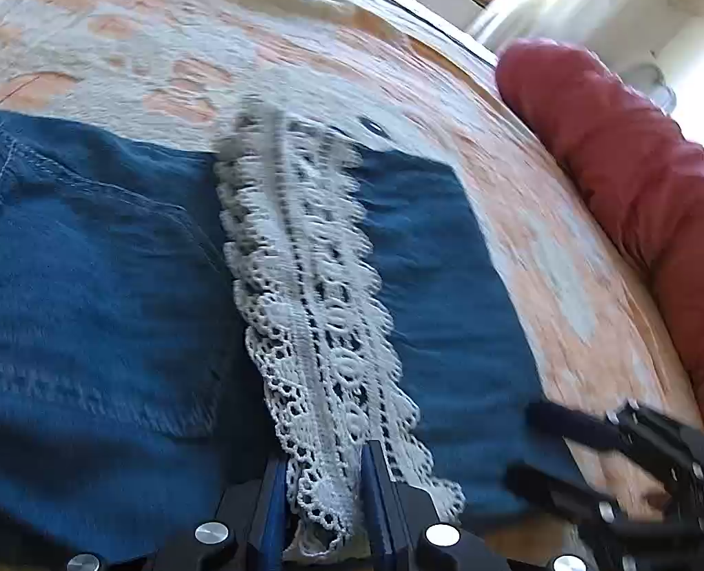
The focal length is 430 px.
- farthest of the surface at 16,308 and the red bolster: the red bolster
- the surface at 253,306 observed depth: 0.137 meters
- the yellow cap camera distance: not in frame
